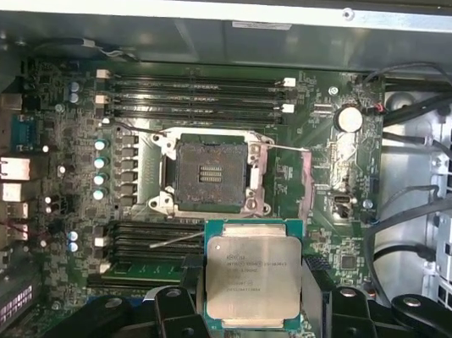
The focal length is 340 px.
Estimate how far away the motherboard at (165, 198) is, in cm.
27.6
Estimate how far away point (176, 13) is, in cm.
13.1
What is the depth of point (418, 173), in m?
0.301
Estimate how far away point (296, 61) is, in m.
0.259
